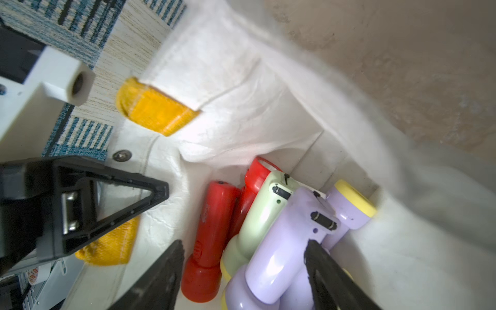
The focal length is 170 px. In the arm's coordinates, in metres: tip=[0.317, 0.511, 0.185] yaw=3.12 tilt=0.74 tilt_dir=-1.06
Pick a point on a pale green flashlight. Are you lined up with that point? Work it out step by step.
Pale green flashlight: at (257, 214)
Spot straight below the gripper: (272, 231)
Error right in the image ≈ -0.022 m
Error up in the image ≈ 0.008 m
Image right, in the arm's axes = (cos(yaw), sin(yaw)) = (cos(3.12), sin(3.12)) = (-1.000, 0.022)
Image up, in the arm's axes = (-sin(yaw), cos(yaw)) = (-0.022, -1.000)
Move = error right × image right + error up × image up = -0.022 × (-1.000, 0.022) + 0.008 × (-0.022, -1.000) = (0.022, -0.008) m
Target = tip + move = (0.317, 0.511) + (0.022, -0.008) = (0.339, 0.503) m
Length of the move = √(0.022² + (-0.008)²) = 0.023 m
Lined up (within 0.02 m)? 0.023 ≥ 0.02, so no
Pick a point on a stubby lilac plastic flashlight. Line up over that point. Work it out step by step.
Stubby lilac plastic flashlight: at (284, 242)
Spot straight below the gripper: (272, 231)
Error right in the image ≈ 0.010 m
Error up in the image ≈ -0.005 m
Image right, in the arm's axes = (cos(yaw), sin(yaw)) = (cos(3.12), sin(3.12)) = (-1.000, 0.022)
Image up, in the arm's axes = (-sin(yaw), cos(yaw)) = (-0.022, -1.000)
Move = error right × image right + error up × image up = 0.010 × (-1.000, 0.022) + (-0.005) × (-0.022, -1.000) = (-0.010, 0.005) m
Target = tip + move = (0.317, 0.511) + (-0.010, 0.005) = (0.307, 0.516) m
Length of the move = √((-0.010)² + 0.005²) = 0.011 m
Lined up already (within 0.02 m)? 0.011 < 0.02, so yes
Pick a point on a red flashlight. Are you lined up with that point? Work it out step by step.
Red flashlight: at (211, 228)
Spot straight below the gripper: (272, 231)
Error right in the image ≈ -0.080 m
Error up in the image ≈ -0.013 m
Image right, in the arm's axes = (cos(yaw), sin(yaw)) = (cos(3.12), sin(3.12)) = (-1.000, 0.022)
Image up, in the arm's axes = (-sin(yaw), cos(yaw)) = (-0.022, -1.000)
Move = error right × image right + error up × image up = -0.080 × (-1.000, 0.022) + (-0.013) × (-0.022, -1.000) = (0.080, 0.011) m
Target = tip + move = (0.317, 0.511) + (0.080, 0.011) = (0.397, 0.522) m
Length of the move = √(0.080² + 0.011²) = 0.081 m
Lined up (within 0.02 m)? 0.081 ≥ 0.02, so no
